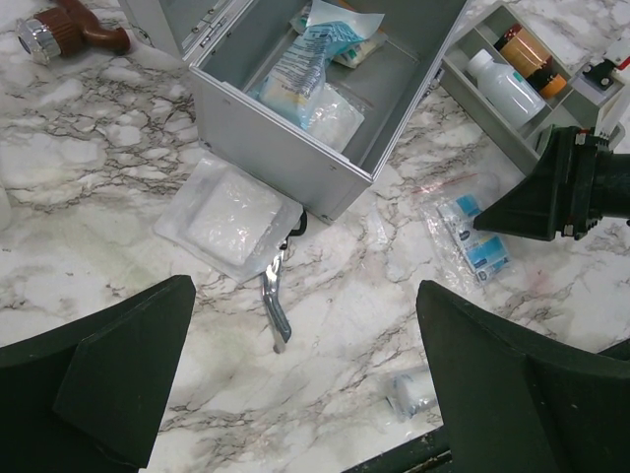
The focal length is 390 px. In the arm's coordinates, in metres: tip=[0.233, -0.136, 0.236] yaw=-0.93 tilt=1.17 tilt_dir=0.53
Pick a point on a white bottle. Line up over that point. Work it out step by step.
White bottle: at (502, 84)
Spot straight below the gripper: (255, 326)
Error right in the picture ≈ 0.271 m
Error up in the picture ≈ 0.273 m
Picture right, in the arm's axes = (cos(yaw), sin(yaw)) = (cos(-0.93), sin(-0.93)) = (0.598, -0.802)
Picture up, in the arm's axes = (-sin(yaw), cos(yaw)) = (0.802, 0.598)
Move = error right * picture right + error up * picture up = 0.271 * (0.598, -0.802) + 0.273 * (0.802, 0.598) = (0.381, -0.054) m
New position = tip + move = (0.233, -0.136) + (0.381, -0.054) = (0.614, -0.190) m
Length of the move = sqrt(0.381^2 + (-0.054)^2) = 0.385 m
Lined up before the move (within 0.02 m)? 0.385 >= 0.02, so no
